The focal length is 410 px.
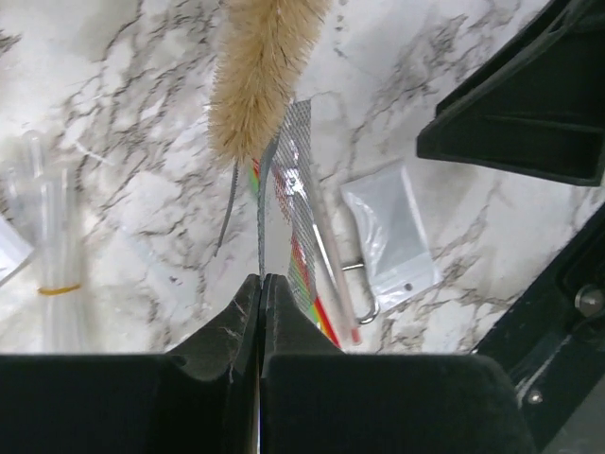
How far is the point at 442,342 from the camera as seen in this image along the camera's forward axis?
1.088 feet

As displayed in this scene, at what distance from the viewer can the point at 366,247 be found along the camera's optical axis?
0.977ft

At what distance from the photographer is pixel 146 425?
30 mm

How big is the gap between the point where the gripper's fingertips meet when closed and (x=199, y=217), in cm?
13.5

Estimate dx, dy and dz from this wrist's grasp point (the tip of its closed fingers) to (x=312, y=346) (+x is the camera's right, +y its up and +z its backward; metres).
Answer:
(0.015, -0.003, 0.067)

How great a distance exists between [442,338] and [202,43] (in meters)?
0.282

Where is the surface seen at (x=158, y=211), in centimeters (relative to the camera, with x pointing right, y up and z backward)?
(-9.3, 1.0, -26.1)

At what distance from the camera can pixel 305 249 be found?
28.8 cm

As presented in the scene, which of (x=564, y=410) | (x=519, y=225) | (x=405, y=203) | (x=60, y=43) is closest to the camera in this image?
(x=60, y=43)

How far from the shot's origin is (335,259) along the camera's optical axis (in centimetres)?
29.7

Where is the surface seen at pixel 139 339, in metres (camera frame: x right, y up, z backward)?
(-0.107, -0.073, -0.262)

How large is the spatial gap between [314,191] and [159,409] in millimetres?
261

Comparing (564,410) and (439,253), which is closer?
(439,253)

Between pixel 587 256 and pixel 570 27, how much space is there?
0.273m

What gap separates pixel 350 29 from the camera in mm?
292

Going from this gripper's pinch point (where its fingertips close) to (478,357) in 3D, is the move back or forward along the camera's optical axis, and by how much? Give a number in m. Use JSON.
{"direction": "back", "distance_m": 0.113}

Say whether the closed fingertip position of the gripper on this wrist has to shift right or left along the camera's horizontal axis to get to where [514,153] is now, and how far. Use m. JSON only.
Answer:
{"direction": "right", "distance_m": 0.109}

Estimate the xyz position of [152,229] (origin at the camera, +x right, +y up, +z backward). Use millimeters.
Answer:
(-97, -2, -260)

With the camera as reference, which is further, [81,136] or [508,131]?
[81,136]

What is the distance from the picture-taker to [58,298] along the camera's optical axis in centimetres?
24.5

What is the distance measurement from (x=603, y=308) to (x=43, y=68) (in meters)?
0.463

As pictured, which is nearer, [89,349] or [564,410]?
[89,349]

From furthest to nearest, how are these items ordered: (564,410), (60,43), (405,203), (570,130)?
(564,410), (405,203), (60,43), (570,130)

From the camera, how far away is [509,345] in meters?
0.352

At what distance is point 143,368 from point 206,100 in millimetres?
256

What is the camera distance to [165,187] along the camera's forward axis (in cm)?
26.1

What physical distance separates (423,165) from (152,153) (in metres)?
0.197
